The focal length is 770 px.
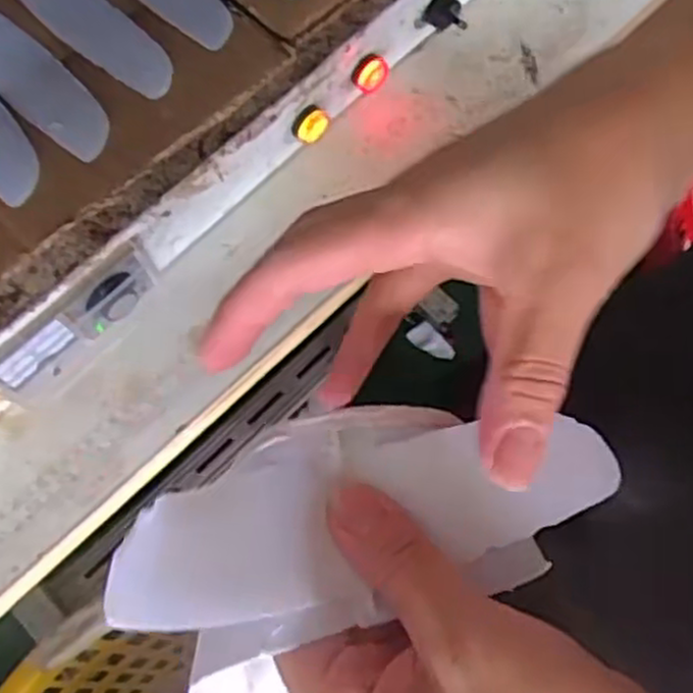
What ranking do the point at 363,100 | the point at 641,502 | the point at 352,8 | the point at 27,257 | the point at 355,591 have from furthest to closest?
the point at 363,100 → the point at 352,8 → the point at 27,257 → the point at 641,502 → the point at 355,591

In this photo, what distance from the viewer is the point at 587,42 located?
64.6 cm

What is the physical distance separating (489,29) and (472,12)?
0.070 feet

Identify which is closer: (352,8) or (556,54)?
(352,8)

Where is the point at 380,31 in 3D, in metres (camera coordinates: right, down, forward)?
(0.026, -0.237, 0.564)

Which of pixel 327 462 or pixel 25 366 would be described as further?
pixel 25 366

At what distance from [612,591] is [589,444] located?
0.13 meters

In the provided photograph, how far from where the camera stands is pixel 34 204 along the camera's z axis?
498 millimetres

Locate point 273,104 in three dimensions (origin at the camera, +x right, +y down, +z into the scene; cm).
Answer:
(-5.1, -16.9, 53.0)

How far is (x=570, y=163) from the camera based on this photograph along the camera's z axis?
188mm

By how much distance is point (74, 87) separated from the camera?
1.728ft

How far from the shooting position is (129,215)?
1.646 ft

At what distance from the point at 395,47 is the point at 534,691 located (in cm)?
51.6

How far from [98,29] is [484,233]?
0.45 metres

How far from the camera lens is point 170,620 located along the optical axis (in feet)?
0.65

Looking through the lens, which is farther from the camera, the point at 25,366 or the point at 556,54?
the point at 556,54

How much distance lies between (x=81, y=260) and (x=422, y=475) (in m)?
0.33

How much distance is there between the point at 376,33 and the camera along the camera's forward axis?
1.844 ft

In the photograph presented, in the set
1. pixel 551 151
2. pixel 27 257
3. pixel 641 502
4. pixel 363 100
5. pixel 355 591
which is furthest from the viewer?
pixel 363 100

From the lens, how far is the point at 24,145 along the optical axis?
510mm

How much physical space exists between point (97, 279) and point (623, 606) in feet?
1.20

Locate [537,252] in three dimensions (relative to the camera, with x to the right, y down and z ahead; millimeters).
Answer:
(49, -24, 195)

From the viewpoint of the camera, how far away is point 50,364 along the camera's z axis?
52.5 cm
